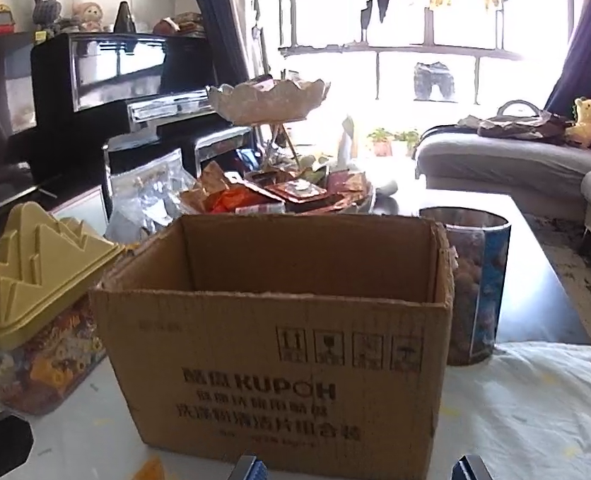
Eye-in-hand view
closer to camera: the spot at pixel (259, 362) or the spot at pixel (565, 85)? spot at pixel (259, 362)
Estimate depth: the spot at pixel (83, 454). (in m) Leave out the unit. 0.31
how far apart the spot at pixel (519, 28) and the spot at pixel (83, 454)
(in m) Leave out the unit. 3.97
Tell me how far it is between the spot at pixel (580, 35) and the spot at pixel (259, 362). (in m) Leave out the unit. 2.78
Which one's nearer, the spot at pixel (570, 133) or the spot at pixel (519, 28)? spot at pixel (570, 133)
